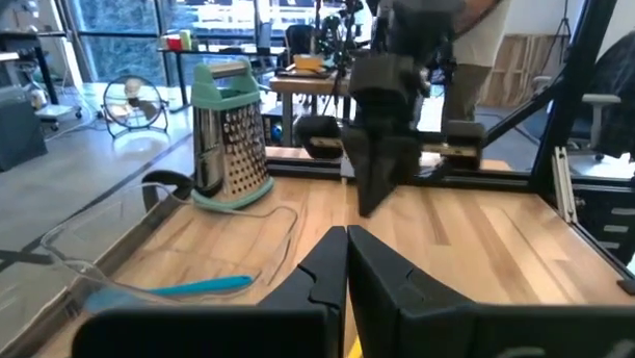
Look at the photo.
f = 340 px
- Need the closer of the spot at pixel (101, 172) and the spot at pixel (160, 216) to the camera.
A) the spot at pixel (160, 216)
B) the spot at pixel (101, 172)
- A
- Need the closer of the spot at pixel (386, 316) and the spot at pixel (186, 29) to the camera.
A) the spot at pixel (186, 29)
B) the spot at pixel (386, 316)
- B
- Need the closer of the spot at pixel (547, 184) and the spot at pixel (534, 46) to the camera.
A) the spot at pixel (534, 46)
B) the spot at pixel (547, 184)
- B
